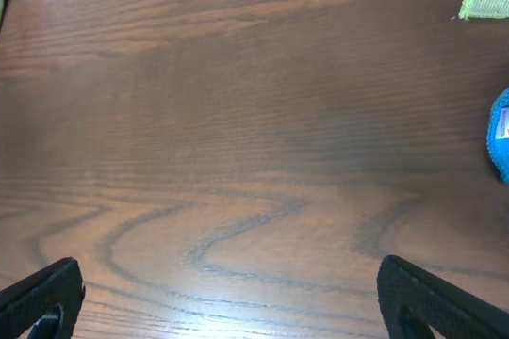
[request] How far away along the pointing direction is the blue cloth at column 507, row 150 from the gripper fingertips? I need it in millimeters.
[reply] ~120 millimeters
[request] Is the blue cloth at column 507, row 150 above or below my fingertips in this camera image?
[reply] above
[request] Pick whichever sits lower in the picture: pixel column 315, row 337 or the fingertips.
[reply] pixel column 315, row 337
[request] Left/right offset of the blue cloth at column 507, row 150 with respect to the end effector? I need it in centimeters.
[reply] right: 18.9 centimeters
